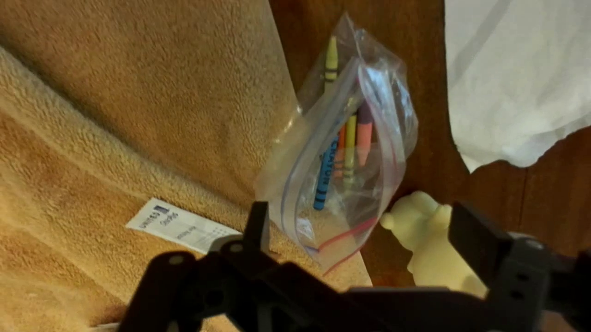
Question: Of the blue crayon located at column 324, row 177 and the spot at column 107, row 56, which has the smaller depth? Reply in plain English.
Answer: Comparing how far the blue crayon located at column 324, row 177 and the spot at column 107, row 56 are from the camera, the nearer is the spot at column 107, row 56.

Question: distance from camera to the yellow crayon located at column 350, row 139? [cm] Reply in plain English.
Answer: Looking through the camera, the yellow crayon located at column 350, row 139 is about 24.6 centimeters away.

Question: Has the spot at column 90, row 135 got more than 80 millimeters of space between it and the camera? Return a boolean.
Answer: true

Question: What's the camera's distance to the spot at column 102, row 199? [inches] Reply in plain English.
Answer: The range from the camera to the spot at column 102, row 199 is 9.9 inches.

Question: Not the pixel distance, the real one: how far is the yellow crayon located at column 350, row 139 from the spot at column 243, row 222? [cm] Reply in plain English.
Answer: The direct distance between the yellow crayon located at column 350, row 139 and the spot at column 243, row 222 works out to 10.2 centimeters.

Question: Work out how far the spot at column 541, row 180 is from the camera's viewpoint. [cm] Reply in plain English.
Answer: The spot at column 541, row 180 lies at roughly 29.9 centimeters from the camera.

